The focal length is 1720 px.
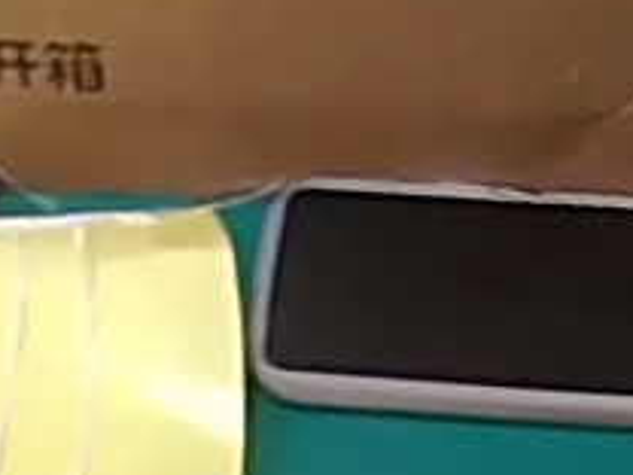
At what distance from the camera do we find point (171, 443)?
476 millimetres

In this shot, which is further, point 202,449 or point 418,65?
point 418,65

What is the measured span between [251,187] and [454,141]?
7.1 centimetres

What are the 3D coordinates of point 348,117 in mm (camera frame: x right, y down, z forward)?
(10, -39, 550)

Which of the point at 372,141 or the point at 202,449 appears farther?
the point at 372,141

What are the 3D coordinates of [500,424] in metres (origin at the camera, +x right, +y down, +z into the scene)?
(0.054, 0.055, 0.510)

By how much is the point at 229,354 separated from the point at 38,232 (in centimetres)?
7.2

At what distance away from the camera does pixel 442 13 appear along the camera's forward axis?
0.517 meters

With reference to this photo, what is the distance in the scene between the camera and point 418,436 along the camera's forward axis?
513 millimetres

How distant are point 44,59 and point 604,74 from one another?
17.6 centimetres

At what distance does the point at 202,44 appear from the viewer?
536 mm

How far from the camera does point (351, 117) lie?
55.0 cm

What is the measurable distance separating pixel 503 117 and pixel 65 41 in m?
0.140

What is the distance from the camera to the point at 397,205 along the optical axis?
56.4 centimetres

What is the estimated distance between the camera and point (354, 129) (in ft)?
1.814

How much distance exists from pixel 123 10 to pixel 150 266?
8.0 cm

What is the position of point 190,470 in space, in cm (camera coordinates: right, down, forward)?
(-3.4, 6.4, 47.8)

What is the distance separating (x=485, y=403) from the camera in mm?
509

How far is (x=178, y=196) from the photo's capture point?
1.891 feet
